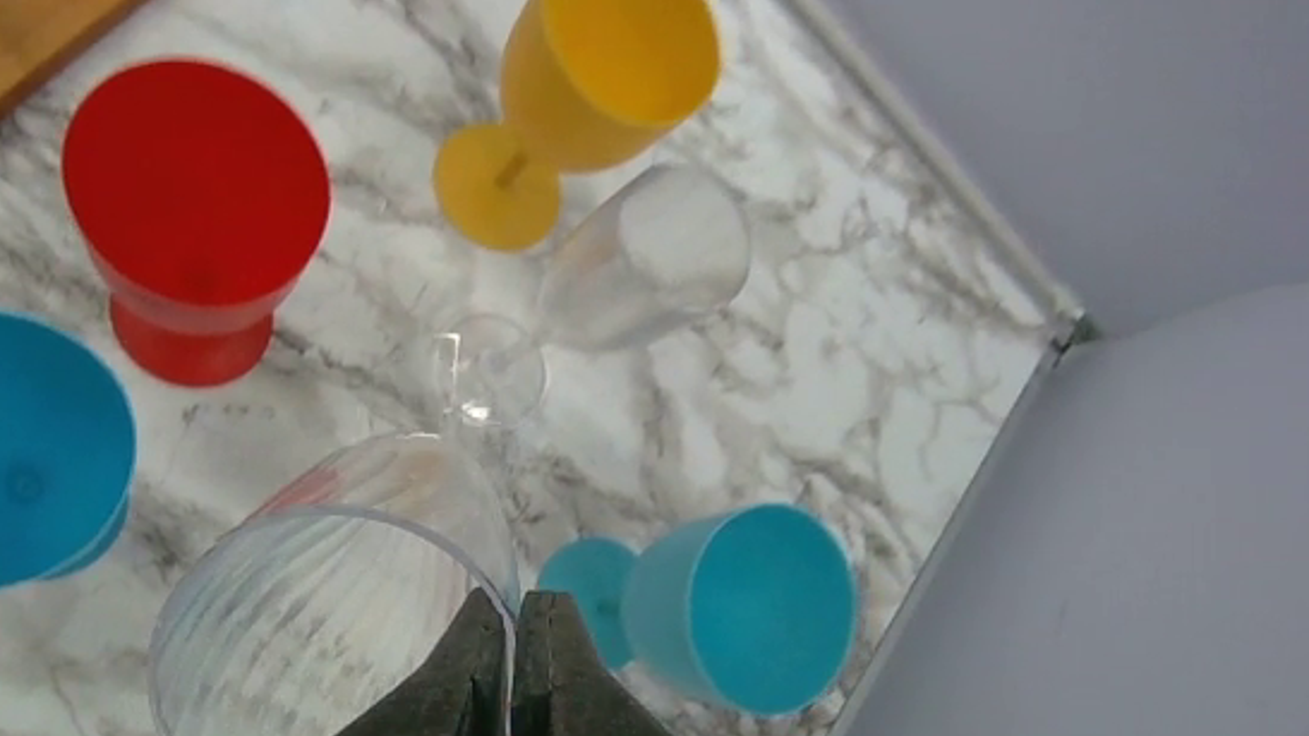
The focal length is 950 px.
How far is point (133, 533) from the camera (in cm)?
43.8
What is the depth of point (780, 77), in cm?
62.0
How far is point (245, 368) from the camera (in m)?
0.461
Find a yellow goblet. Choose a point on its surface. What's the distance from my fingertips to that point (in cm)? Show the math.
Where the fingertips would meet: pixel (519, 605), depth ≈ 14.9 cm
Yellow goblet: pixel (610, 63), depth ≈ 42.8 cm
Forward = object depth - fingertip depth = 42.8 - 14.9 = 27.9 cm
Right of the fingertips ≈ 2.8 cm
Down from the fingertips ≈ -21.2 cm
Straight-line distance = √(forward² + right² + down²) = √(27.9² + 2.8² + (-21.2)²) = 35.2 cm
